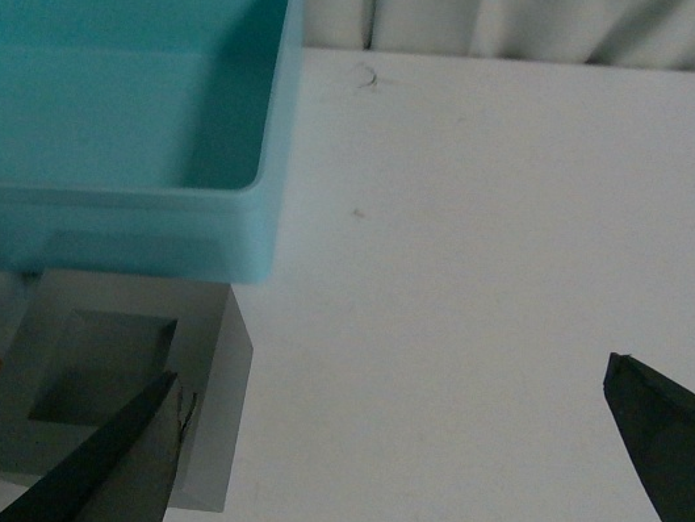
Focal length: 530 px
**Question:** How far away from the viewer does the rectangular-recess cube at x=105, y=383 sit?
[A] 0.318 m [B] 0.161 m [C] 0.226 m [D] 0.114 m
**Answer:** C

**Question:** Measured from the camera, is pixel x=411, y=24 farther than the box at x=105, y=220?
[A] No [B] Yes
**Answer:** B

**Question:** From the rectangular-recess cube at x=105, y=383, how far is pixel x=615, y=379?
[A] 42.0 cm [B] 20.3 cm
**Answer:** B

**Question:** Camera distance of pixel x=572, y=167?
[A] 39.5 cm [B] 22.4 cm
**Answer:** A

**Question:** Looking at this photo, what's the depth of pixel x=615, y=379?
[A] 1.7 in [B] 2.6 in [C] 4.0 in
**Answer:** C

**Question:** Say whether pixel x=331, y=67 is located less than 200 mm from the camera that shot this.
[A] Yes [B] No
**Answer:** B

